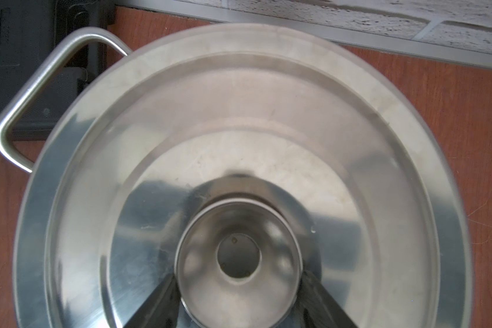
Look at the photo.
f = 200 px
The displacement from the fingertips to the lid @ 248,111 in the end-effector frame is 0.1 in to the right, 2.7 in up and 1.7 in forward.
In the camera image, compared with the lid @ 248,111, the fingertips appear lower.
